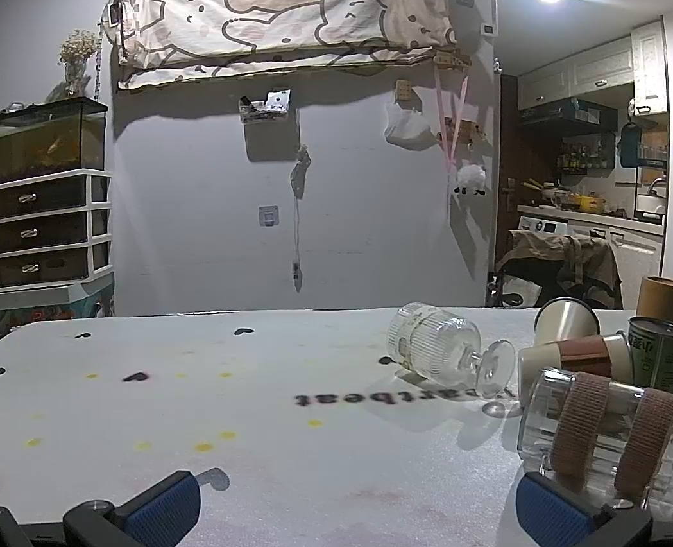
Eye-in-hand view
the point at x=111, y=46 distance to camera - 1189 mm
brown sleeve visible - yes
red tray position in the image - no red tray visible
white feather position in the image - no white feather in this image
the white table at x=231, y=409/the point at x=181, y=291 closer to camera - the white table at x=231, y=409
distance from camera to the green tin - 389 mm
